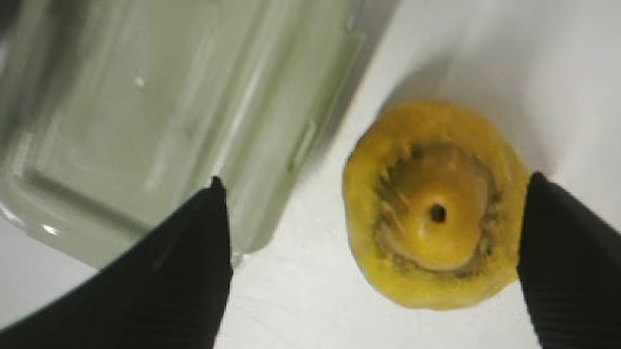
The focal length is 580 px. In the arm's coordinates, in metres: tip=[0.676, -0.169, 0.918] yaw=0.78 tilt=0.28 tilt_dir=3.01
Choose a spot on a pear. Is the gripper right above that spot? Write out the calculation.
Pear: pixel (436, 201)
Where the gripper would land: (400, 156)
Error right in the picture ~ 0.012 m
Error up in the picture ~ -0.006 m
Picture right, in the arm's axes = (cos(yaw), sin(yaw)) = (cos(0.78), sin(0.78)) = (0.711, 0.703)
Picture up, in the arm's axes = (-sin(yaw), cos(yaw)) = (-0.703, 0.711)
Move = error right * picture right + error up * picture up = 0.012 * (0.711, 0.703) + (-0.006) * (-0.703, 0.711) = (0.013, 0.004) m
Goal = tip + move = (0.676, -0.169) + (0.013, 0.004) = (0.689, -0.165) m
Length of the move = sqrt(0.013**2 + 0.004**2) = 0.014 m
Lined up (within 0.02 m)? 0.014 < 0.02, so yes
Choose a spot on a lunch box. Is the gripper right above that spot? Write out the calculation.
Lunch box: pixel (154, 77)
Where the gripper would land: (400, 156)
Error right in the picture ~ -0.076 m
Error up in the picture ~ 0.021 m
Picture right, in the arm's axes = (cos(yaw), sin(yaw)) = (cos(0.78), sin(0.78)) = (0.711, 0.703)
Picture up, in the arm's axes = (-sin(yaw), cos(yaw)) = (-0.703, 0.711)
Move = error right * picture right + error up * picture up = -0.076 * (0.711, 0.703) + 0.021 * (-0.703, 0.711) = (-0.069, -0.038) m
Goal = tip + move = (0.676, -0.169) + (-0.069, -0.038) = (0.607, -0.207) m
Length of the move = sqrt((-0.069)**2 + (-0.038)**2) = 0.079 m
Lined up (within 0.02 m)? 0.079 >= 0.02, so no
